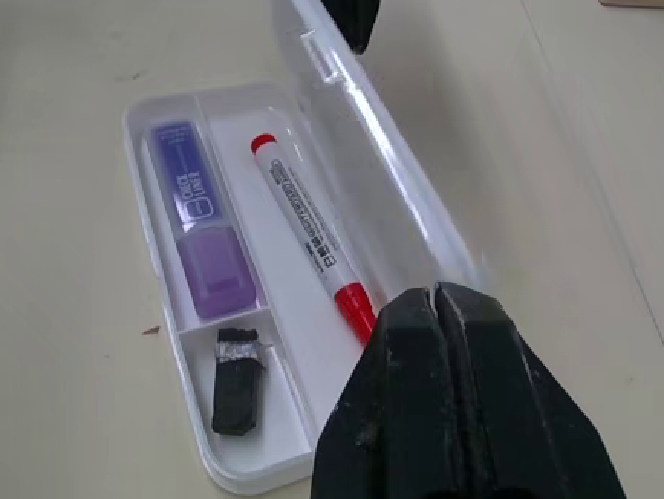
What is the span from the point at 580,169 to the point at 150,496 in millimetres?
282

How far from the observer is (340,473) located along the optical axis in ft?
0.206

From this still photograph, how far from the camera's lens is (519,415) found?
0.064 meters

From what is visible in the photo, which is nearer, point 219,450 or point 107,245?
point 219,450

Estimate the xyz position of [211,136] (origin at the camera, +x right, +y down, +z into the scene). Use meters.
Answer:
(-0.064, -0.060, 0.326)

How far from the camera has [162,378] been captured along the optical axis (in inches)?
9.80

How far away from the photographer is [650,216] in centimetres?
33.0

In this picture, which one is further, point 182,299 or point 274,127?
point 274,127

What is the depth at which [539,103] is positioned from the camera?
373mm

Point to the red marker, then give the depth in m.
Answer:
(305,227), 0.288 m

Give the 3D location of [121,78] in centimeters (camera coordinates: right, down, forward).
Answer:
(-12.0, -9.8, 35.0)

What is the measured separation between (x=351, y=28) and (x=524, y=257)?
0.144 meters

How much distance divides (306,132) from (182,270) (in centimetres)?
10.5

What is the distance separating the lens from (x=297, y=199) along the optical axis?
297 millimetres

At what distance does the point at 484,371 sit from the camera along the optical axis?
6.9 centimetres

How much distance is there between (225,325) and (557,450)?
0.668 ft

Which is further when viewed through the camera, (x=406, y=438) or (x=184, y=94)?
(x=184, y=94)

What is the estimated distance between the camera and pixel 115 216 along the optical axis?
29.3 centimetres
